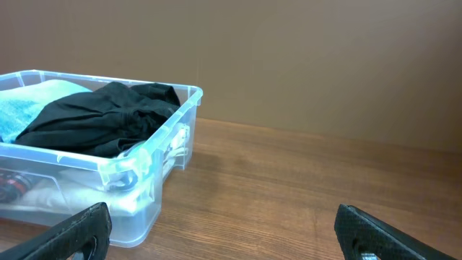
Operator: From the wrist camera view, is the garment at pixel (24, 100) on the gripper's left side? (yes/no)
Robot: Yes
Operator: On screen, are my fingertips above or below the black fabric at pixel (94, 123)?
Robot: In the image, the fingertips are below the black fabric at pixel (94, 123).
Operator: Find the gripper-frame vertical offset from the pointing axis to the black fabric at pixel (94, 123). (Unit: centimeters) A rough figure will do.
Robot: It's 4 centimeters down in the gripper's frame.
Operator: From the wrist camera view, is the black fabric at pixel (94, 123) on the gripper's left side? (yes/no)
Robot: Yes
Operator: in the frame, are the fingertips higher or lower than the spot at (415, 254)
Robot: The fingertips are higher in the frame.
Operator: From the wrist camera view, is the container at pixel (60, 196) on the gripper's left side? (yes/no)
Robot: Yes
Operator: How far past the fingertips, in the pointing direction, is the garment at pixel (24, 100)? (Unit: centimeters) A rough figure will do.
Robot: Around 27 centimeters to go.
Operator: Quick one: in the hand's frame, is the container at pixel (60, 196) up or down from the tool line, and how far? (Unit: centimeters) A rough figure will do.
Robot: Move the gripper 10 centimeters down.
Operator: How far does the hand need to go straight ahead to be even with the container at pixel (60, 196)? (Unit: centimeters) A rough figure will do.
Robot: Still 12 centimeters.
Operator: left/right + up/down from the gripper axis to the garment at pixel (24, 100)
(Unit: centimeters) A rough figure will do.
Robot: You'd move 31 centimeters left and 4 centimeters down.
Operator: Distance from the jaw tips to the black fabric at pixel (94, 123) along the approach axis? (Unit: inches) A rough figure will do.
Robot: About 7 inches, forward only.
